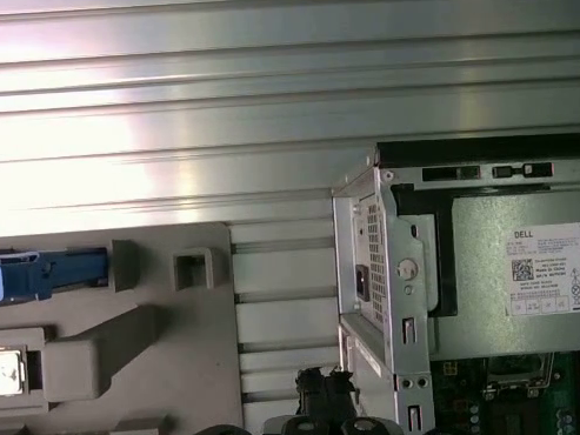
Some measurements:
distance from the surface at (x=331, y=147) to the disk at (x=33, y=276) is roughly 9.2 in
distance from the surface at (x=444, y=26) to the surface at (x=221, y=321) is roughly 11.8 in
distance from the surface at (x=20, y=307) to the surface at (x=293, y=140) is roughly 9.8 in
distance from the surface at (x=441, y=104) to the surface at (x=222, y=330) is roughly 10.0 in
Measured from the camera, the closer of the surface at (x=221, y=321) and the disk at (x=33, y=276) is the disk at (x=33, y=276).
